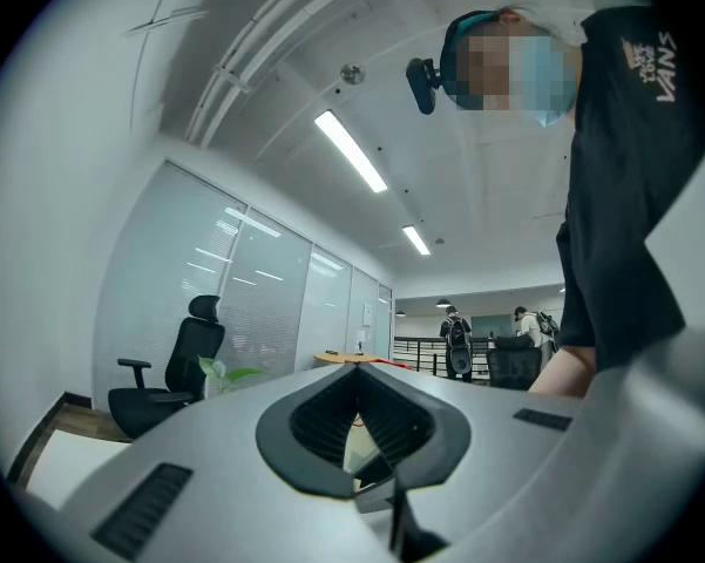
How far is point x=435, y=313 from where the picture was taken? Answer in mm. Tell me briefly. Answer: The z-distance from the camera to point x=435, y=313 is 5914 mm.
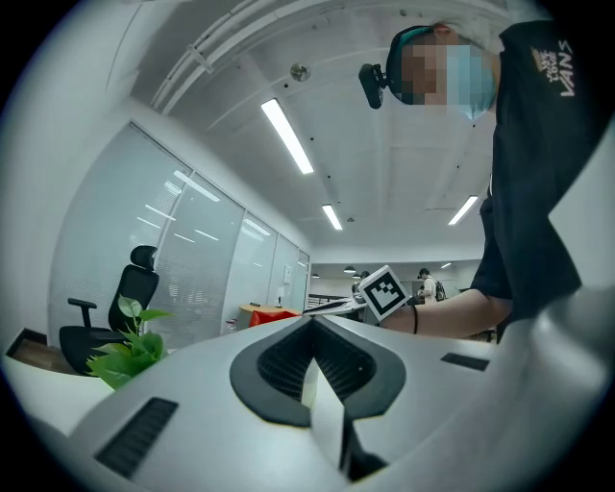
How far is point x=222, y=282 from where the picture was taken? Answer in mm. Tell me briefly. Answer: The z-distance from the camera to point x=222, y=282 is 1983 mm.
